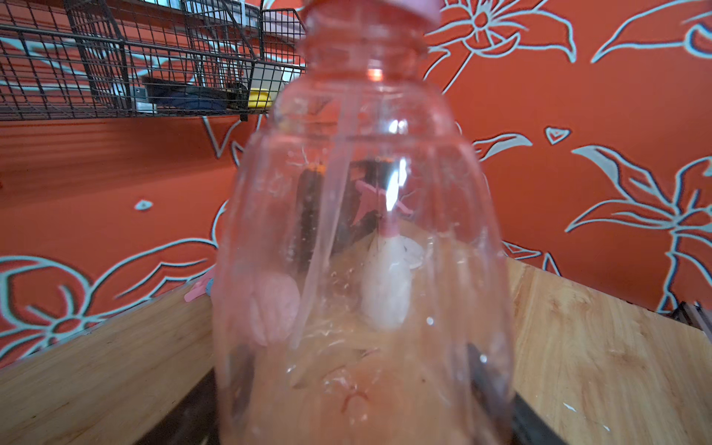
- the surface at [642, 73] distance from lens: 423 millimetres.
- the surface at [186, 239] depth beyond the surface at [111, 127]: 110 millimetres.
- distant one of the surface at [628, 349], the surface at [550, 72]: The surface at [550, 72].
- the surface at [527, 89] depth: 526 millimetres.
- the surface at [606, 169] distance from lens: 484 millimetres.
